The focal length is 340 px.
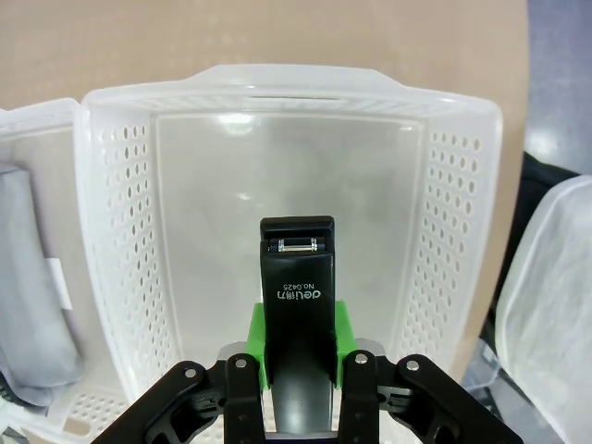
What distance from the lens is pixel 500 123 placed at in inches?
5.56

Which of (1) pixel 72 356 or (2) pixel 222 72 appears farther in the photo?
(1) pixel 72 356

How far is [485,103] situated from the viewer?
13.9 cm

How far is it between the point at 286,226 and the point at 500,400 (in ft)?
6.038

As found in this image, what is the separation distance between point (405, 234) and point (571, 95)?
150.1cm

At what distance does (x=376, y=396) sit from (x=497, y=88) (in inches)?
9.21

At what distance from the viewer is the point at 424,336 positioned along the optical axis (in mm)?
221

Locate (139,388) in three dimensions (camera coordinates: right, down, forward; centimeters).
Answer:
(-10.7, 11.0, 19.3)

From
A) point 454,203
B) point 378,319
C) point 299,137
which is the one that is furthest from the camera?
point 378,319

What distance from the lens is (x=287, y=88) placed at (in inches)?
5.60

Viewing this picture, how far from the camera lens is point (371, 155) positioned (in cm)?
21.8

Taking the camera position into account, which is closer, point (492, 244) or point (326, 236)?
point (326, 236)

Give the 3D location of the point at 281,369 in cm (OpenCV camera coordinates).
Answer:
(-0.6, 5.9, 13.0)

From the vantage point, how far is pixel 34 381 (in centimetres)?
21.2

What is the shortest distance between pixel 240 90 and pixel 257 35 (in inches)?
3.25

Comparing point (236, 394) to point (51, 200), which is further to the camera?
point (51, 200)

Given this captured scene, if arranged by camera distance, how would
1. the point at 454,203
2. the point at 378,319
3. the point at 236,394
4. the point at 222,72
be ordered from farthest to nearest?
the point at 378,319, the point at 454,203, the point at 222,72, the point at 236,394

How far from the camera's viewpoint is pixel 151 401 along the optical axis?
8.9 centimetres

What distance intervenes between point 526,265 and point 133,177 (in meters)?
0.410

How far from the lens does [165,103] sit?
16.5 centimetres

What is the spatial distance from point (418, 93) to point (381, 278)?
14.7cm

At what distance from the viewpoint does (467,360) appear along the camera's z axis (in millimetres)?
284

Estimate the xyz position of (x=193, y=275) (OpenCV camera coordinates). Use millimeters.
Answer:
(-77, 35, 240)
